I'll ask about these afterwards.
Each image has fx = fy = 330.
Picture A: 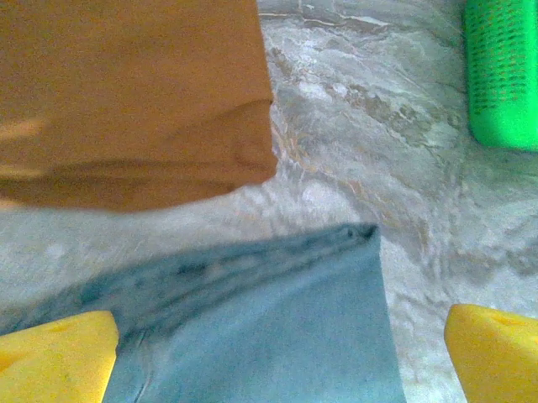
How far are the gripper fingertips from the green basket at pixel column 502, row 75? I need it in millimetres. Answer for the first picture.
402 mm

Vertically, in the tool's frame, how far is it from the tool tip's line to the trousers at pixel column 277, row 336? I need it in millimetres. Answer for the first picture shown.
down by 137 mm

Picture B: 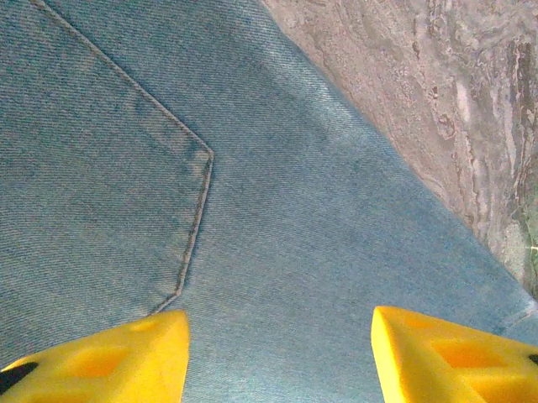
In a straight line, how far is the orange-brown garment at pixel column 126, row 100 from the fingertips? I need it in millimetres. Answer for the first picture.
203 mm

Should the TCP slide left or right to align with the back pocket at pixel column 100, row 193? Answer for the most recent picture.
left

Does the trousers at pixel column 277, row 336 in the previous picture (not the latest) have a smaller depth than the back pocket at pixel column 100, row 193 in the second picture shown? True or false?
false

